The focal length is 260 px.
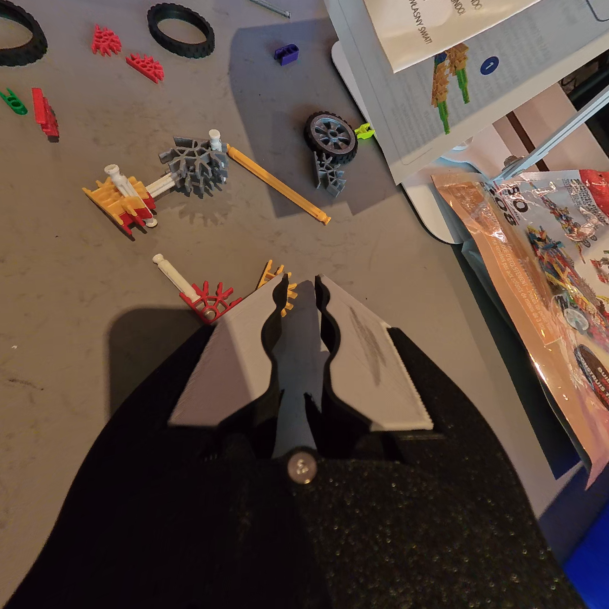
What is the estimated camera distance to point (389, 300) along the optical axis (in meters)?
0.182

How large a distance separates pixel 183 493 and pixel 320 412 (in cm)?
10.6

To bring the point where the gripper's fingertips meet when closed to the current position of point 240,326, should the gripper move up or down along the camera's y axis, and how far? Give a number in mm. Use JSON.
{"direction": "down", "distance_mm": 23}

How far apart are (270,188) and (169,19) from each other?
0.517 feet

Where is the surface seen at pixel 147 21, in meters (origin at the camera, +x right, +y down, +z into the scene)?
(-0.115, -0.207, 0.187)

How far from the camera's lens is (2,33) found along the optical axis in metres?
0.152

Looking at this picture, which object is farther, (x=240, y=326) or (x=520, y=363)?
(x=520, y=363)

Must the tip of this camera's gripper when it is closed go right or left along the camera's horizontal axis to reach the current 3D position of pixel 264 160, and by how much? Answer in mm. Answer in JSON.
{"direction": "left", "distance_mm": 30}

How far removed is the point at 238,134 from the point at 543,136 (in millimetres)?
382

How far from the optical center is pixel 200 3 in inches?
8.23

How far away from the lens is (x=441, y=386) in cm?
7.4

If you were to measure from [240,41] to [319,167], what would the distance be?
0.130 metres

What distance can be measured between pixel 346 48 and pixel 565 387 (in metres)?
0.264

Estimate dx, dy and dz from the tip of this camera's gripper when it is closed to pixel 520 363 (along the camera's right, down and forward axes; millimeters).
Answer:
(169, 61, 48)

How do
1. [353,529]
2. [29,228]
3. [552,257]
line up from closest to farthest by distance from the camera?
[353,529]
[29,228]
[552,257]

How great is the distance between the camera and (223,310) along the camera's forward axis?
0.146 meters

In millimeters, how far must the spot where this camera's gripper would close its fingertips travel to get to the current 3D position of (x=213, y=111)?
143

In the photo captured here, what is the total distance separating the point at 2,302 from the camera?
0.117m

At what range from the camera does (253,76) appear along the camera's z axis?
20.4 centimetres

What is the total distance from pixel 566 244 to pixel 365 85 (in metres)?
0.257

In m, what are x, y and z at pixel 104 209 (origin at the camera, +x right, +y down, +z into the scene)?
(-0.099, -0.047, 0.126)

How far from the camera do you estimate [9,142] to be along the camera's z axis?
0.450ft

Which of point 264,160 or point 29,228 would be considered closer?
point 29,228

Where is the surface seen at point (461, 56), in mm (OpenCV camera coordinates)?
(77, -122, 125)

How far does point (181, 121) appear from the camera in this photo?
0.173 m

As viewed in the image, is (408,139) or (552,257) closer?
(408,139)

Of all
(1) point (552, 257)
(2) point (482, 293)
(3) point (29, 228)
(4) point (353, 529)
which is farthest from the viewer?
(1) point (552, 257)
